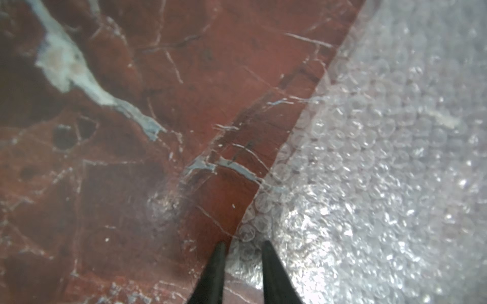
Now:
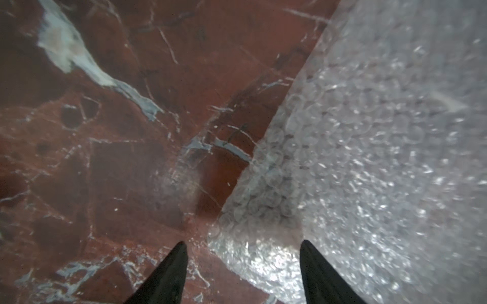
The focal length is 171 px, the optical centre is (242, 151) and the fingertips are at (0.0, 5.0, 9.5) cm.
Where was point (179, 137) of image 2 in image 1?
[181, 157]
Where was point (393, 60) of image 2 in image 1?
[391, 78]
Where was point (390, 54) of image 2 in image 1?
[389, 73]
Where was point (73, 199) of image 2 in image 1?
[57, 229]
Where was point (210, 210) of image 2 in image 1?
[213, 236]
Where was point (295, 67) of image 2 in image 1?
[299, 86]
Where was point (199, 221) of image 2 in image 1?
[201, 249]
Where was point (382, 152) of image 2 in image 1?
[388, 165]
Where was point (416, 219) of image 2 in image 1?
[427, 235]
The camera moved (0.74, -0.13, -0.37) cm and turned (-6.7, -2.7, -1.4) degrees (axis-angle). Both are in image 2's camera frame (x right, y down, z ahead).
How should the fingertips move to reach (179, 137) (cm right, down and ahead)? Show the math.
In image 1: (181, 157)
Lens distortion: small
Corrected for the turn = (181, 157) rotated by (6.7, 2.7, 1.4) degrees = (190, 136)
Parallax in x = 190 − 179 = 11 px
Pixels from centre = 190 − 242 = -52 px
Depth = (focal length × move right − pixels from centre × move ahead) / parallax = (171 × 0.74 − (-52) × (-0.37)) / 11 = (126.54 − 19.24) / 11 = 107.3 / 11 = 9.8 cm
Right of the camera = (x − centre x) × depth / focal length = (179 − 242) × 9.8 / 171 = -3.6 cm
Down from the camera = (y − centre y) × depth / focal length = (137 − 151) × 9.8 / 171 = -0.8 cm
Offset = (right, down, depth) − fingertips = (-3.6, -0.8, 9.8) − (0.0, 5.0, 9.5) = (-3.6, -5.8, 0.3) cm
Would closing now pinch that exact spot? no
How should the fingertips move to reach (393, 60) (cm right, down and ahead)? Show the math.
In image 1: (391, 78)
Lens distortion: small
Corrected for the turn = (391, 78) rotated by (6.7, 2.7, 1.4) degrees = (418, 53)
Parallax in x = 418 − 393 = 25 px
Pixels from centre = 418 − 242 = 176 px
Depth = (focal length × move right − pixels from centre × move ahead) / parallax = (171 × 0.74 − 176 × (-0.37)) / 25 = (126.54 − (-65.12)) / 25 = 191.66 / 25 = 7.7 cm
Right of the camera ≈ 6.8 cm
Down from the camera ≈ -3.9 cm
Offset = (right, down, depth) − fingertips = (6.8, -3.9, 7.7) − (0.0, 5.0, 9.5) = (6.8, -8.9, -1.8) cm
Would closing now pinch that exact spot? no
